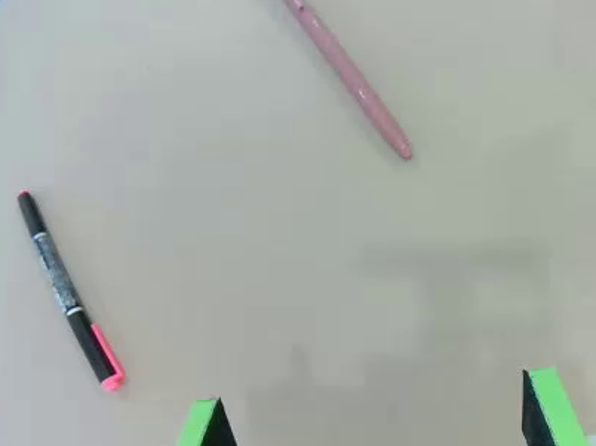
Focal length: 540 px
nearer to lens (the surface at (177, 154) / the surface at (432, 434)) ... surface at (432, 434)
depth at the surface at (82, 145) (centimeters) ... 30.9
depth to the surface at (335, 374) (centimeters) ... 24.7
the surface at (237, 162) camera depth (centimeters) ... 27.7
the surface at (39, 162) to the surface at (237, 162) dist (centimeters) ... 14.2
the surface at (39, 162) observed depth (centimeters) ... 31.8
the surface at (94, 240) depth value (centimeters) ... 29.7
